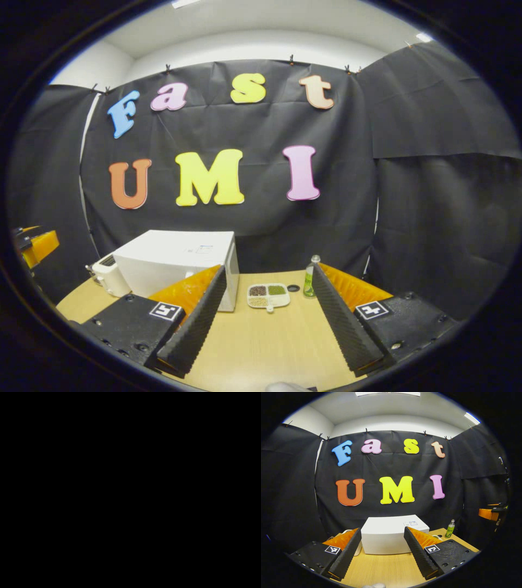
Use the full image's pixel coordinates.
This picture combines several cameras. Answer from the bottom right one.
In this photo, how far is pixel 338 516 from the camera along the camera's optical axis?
694 millimetres

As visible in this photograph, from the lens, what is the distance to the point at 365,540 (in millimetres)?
384

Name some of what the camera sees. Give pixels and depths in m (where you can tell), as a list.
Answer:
- wooden table (384, 566)
- white microwave (384, 535): 0.389 m

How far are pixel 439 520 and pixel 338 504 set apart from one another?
3.534 ft

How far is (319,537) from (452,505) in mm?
1550

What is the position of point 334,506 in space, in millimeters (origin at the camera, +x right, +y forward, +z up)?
(-544, 695, -183)

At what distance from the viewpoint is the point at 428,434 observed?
886 mm

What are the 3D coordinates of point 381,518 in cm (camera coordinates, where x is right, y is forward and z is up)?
(-7.1, 60.5, -24.3)

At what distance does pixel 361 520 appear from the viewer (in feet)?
2.407

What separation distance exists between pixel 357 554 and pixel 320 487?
0.763 meters

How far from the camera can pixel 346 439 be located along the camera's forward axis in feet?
2.449

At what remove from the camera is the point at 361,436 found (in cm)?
78.0

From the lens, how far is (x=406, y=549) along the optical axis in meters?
0.406

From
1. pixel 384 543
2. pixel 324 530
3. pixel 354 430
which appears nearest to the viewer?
pixel 384 543

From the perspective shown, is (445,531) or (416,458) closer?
(445,531)

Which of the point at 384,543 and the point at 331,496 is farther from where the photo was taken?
the point at 331,496

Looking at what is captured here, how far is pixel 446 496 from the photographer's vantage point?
831 millimetres

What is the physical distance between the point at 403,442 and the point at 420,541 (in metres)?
1.021
